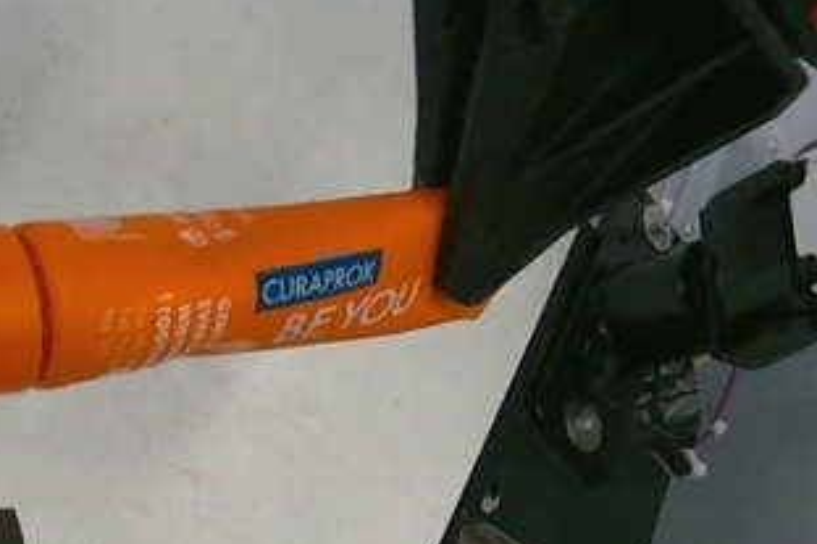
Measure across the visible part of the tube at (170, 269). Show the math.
Physical span ≈ 2.5 cm
Opposite edges: (164, 215), (182, 356)
Span in pixels = √((182 - 164)² + (356 - 215)²) = 142 px
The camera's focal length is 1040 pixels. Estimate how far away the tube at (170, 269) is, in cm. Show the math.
Distance from the camera = focal length · physical span / span in pixels = 1040 · 2.5 / 142 = 18.3 cm
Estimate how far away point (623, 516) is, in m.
0.58
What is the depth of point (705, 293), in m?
0.53
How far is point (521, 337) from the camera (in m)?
0.55
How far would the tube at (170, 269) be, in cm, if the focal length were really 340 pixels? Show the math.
Distance from the camera = focal length · physical span / span in pixels = 340 · 2.5 / 142 = 6.0 cm
